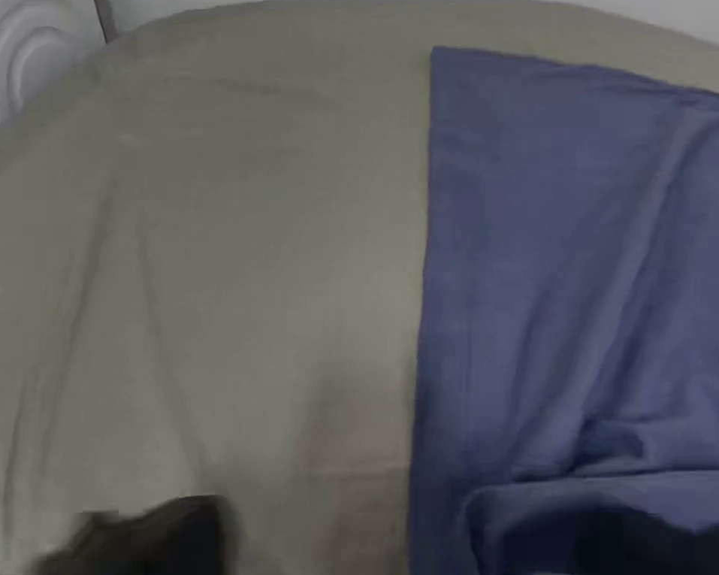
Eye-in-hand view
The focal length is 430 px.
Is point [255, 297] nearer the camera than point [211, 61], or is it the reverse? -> Point [255, 297]
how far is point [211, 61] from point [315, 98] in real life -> About 9.4 in
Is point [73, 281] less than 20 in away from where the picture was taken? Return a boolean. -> True
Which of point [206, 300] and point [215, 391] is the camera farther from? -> Point [206, 300]
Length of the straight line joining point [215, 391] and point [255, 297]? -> About 2.0 in
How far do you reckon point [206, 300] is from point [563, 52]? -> About 19.1 in
